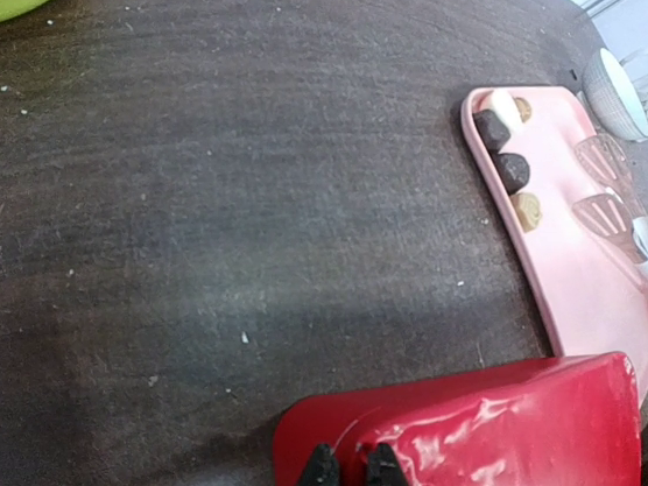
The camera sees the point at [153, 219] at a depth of 14.4 cm.
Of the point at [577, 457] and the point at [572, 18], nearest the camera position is the point at [577, 457].
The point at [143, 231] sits 14.1 cm from the camera.
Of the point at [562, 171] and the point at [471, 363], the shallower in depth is the point at [471, 363].
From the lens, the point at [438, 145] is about 22.6 cm away.
